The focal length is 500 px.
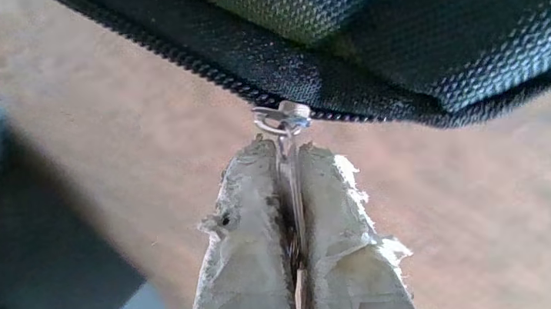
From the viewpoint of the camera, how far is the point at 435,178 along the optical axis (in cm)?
31.3

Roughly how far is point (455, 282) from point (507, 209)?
0.083 m

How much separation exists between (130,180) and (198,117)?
0.463 feet

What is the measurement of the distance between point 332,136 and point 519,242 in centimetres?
13.3

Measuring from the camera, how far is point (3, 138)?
1.656 ft

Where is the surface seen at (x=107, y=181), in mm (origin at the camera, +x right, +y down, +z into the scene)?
(-173, 28, 498)

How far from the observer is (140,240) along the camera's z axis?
21.37 inches

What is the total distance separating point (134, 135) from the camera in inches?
16.82

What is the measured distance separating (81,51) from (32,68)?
0.078 m

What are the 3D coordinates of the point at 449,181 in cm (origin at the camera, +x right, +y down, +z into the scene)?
(10.6, 1.7, 30.9)

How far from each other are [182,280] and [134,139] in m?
0.203

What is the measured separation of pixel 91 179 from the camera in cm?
51.0

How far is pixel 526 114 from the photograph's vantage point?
0.262 meters

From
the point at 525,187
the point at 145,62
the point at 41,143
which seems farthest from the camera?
the point at 41,143

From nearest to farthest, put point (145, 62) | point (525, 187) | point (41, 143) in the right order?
point (525, 187) < point (145, 62) < point (41, 143)

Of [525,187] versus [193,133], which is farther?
[193,133]

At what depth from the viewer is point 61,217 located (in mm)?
465

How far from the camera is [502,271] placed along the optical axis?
0.334m

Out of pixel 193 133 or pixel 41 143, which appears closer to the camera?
pixel 193 133

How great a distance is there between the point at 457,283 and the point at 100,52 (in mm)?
318

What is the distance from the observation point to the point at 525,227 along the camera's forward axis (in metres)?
0.304

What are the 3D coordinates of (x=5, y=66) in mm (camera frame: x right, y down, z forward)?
(-251, -82, 451)

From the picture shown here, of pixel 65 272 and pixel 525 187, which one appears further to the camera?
pixel 65 272
